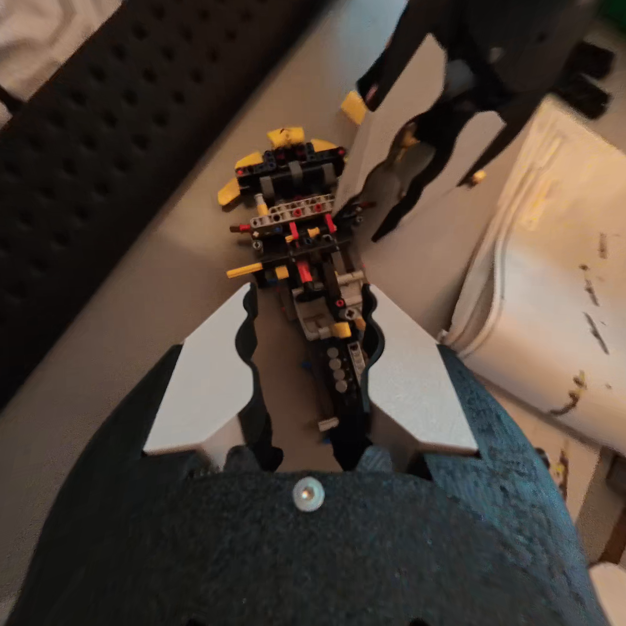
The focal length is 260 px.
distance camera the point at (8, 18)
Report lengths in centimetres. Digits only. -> 18.3
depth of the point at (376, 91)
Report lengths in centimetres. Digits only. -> 14.6
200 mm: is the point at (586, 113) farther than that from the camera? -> yes
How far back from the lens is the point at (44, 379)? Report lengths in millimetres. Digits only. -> 190
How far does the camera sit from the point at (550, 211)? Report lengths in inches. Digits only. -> 10.0
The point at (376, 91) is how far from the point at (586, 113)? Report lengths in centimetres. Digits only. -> 28.0
